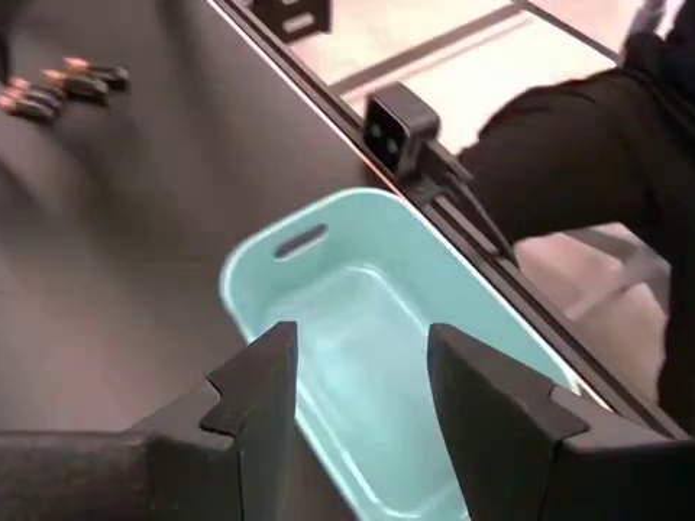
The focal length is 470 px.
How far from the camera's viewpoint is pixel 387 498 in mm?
225

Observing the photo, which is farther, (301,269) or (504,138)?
(504,138)

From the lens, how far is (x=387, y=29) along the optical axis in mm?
1903

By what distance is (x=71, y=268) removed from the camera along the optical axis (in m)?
0.291

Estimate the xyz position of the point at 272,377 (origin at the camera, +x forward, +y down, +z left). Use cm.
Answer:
(7.6, 1.9, 1.2)

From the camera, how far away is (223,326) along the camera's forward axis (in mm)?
273

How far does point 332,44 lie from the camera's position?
184.2 centimetres

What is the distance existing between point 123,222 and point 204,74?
16.4 centimetres

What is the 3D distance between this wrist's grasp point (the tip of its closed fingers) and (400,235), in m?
0.153

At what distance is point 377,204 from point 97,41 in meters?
0.349

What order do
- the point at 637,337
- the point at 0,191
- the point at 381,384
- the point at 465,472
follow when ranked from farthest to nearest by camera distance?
the point at 637,337 → the point at 0,191 → the point at 381,384 → the point at 465,472

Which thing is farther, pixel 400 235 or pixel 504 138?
pixel 504 138

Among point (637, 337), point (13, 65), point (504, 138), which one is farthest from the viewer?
point (637, 337)

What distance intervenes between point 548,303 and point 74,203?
0.322 m

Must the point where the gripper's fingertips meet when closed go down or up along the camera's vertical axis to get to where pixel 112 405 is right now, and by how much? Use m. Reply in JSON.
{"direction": "down", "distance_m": 0.059}

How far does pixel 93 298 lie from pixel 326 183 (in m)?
0.171

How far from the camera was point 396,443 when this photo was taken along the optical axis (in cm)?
23.9

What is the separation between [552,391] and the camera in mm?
73

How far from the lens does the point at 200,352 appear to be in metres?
0.264

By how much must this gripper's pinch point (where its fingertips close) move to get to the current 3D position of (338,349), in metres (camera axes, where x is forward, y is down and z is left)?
(0.155, 0.030, 0.010)

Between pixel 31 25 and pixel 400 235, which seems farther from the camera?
pixel 31 25

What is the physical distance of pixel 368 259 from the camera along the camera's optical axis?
0.931 ft

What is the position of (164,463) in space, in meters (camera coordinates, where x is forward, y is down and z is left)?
(0.038, 0.017, 0.015)

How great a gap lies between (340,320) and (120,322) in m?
0.131

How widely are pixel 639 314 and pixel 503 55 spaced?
3.739ft

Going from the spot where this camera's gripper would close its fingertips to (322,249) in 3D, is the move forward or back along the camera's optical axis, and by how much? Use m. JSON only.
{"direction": "forward", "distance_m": 0.156}

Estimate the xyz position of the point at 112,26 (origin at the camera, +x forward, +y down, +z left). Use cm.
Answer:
(43.6, -22.4, 22.6)
